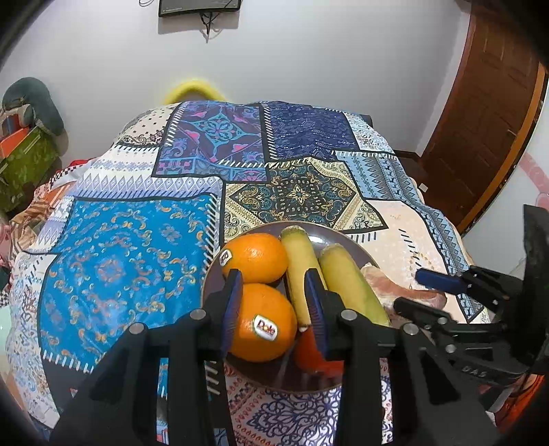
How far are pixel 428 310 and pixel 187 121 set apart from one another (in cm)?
46.1

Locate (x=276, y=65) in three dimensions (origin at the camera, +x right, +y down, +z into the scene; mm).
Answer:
(5, -866, 945)

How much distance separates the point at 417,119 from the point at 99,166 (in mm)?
2202

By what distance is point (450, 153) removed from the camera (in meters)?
1.335

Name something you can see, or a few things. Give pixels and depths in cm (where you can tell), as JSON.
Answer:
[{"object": "wooden door", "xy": [480, 120]}, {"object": "brown plate", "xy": [347, 242]}, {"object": "red fruit", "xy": [311, 355], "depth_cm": 13.2}]

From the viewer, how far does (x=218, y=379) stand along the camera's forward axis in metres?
0.136

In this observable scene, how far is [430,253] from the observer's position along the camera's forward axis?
26.4 cm

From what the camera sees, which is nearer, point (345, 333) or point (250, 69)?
point (345, 333)

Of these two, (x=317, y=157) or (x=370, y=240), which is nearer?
(x=370, y=240)

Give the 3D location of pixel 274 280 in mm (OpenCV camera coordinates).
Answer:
(-1, 52, 182)

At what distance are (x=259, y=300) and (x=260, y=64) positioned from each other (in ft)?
3.935

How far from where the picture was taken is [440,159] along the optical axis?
147.3 centimetres

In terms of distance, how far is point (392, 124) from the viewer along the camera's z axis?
1.456m

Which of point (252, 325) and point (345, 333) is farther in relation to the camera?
point (252, 325)

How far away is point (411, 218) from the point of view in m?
0.307

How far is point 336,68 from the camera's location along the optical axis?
1014mm

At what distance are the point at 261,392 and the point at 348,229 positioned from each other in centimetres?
22.6

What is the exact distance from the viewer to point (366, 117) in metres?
1.193
